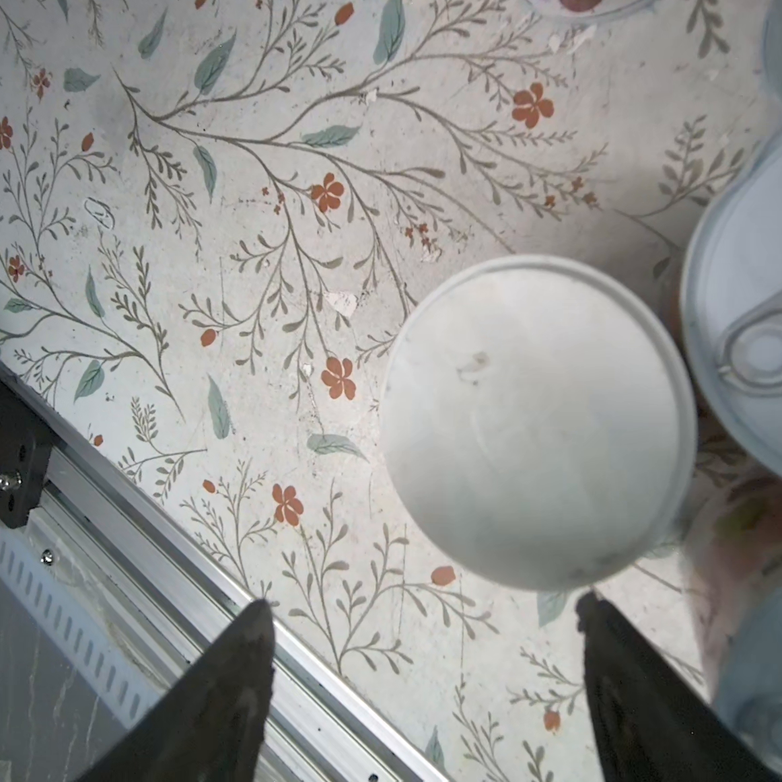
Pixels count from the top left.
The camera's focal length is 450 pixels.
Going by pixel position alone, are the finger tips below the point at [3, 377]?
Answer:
Yes.
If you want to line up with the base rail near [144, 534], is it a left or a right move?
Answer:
For the base rail near [144, 534], it's left.
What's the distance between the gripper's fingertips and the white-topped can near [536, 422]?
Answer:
Roughly 1.8 inches.
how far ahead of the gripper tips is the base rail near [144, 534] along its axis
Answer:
The base rail near [144, 534] is 5.0 inches ahead.
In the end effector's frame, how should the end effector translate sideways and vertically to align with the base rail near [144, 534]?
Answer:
It's 6.2 inches to the left and 4.1 inches down.
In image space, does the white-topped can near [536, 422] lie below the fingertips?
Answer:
No.
